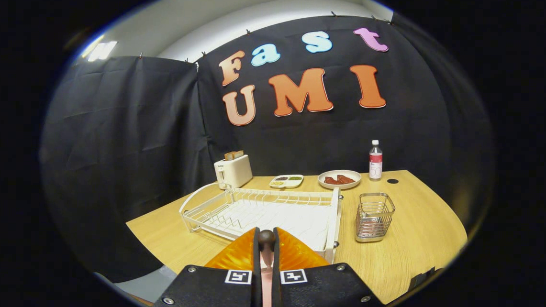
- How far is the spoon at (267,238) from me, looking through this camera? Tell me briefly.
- Approximately 10.7cm.
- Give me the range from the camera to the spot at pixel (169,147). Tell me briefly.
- The camera is 94.7cm from the spot at pixel (169,147).
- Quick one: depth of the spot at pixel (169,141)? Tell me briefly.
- I'd say 94.6cm.
